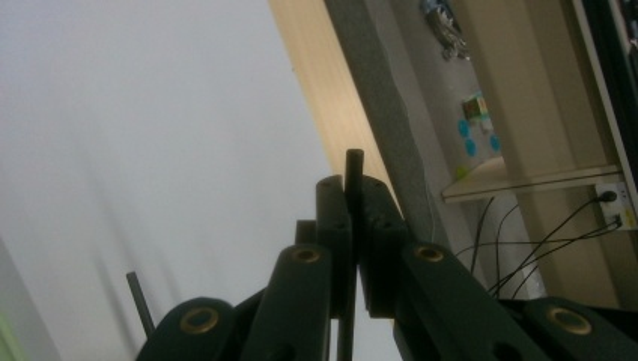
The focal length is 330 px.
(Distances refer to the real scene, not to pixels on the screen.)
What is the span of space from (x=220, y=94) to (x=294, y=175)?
8.7 centimetres

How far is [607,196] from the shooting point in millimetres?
1204

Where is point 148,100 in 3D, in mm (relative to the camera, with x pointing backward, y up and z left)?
(-217, 54, 114)

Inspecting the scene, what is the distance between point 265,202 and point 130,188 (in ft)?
0.311

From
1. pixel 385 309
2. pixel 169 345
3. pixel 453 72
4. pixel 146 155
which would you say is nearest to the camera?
pixel 169 345

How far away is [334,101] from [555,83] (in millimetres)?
1291

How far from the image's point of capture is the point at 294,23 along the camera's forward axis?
1.113 feet

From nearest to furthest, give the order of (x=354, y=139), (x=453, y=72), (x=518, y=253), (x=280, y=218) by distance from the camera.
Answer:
(x=280, y=218)
(x=354, y=139)
(x=518, y=253)
(x=453, y=72)

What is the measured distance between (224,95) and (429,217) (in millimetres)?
1504

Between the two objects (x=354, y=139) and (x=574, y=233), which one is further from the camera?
(x=574, y=233)

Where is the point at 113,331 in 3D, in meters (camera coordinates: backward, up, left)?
(-0.183, -0.086, 0.116)

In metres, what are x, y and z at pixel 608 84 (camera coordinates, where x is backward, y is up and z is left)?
(-0.694, 0.204, -0.621)

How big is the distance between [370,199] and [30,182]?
7.38 inches

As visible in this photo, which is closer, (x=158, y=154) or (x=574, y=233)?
(x=158, y=154)

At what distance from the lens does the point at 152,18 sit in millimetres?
229

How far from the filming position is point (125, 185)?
200mm

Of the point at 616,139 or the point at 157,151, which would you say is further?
the point at 616,139

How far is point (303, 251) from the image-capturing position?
71mm

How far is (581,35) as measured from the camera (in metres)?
1.155

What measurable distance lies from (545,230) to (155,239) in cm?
160.5

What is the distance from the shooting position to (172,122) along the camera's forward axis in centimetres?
22.5

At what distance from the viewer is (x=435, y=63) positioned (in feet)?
6.137

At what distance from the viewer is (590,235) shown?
1269mm
